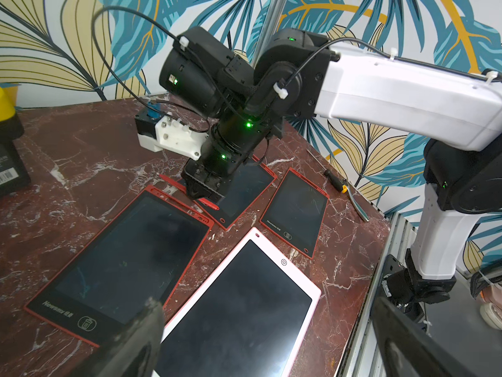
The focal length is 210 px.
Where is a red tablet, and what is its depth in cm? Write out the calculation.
Position in the image: (131, 264)
Edges: (92, 239), (149, 297)
Span in pixels = sqrt((149 - 92)**2 + (297 - 239)**2) = 81 px
Physical span ~ 12.2 cm
Depth = focal length * physical span / span in pixels = 210 * 12.2 / 81 = 31.6 cm
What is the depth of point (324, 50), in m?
0.185
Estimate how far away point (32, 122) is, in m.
0.386
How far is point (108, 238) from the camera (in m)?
0.330
